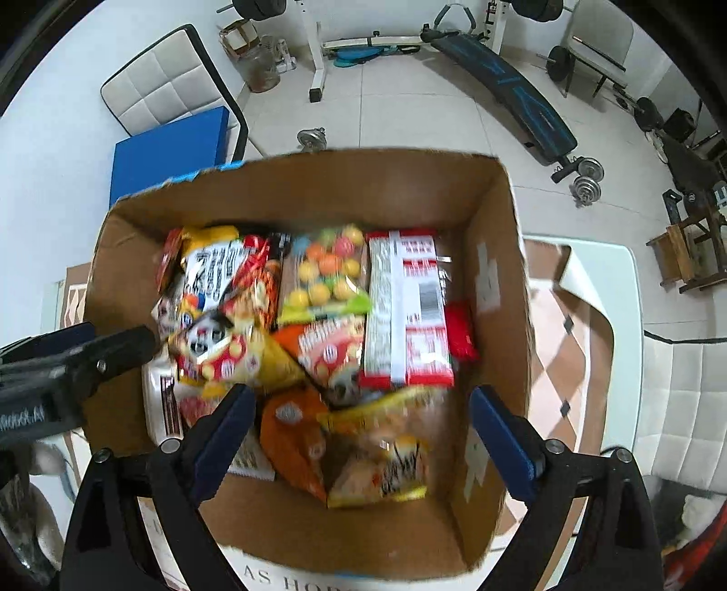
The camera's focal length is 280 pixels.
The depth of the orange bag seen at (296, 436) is 7.3 inches.
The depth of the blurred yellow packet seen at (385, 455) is 6.4 inches.
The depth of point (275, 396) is 7.8 inches.
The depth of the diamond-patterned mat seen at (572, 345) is 8.4 inches.
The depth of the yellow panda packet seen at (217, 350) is 7.1 inches.
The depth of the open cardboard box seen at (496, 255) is 6.3 inches.
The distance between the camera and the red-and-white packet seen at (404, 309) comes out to 7.8 inches.
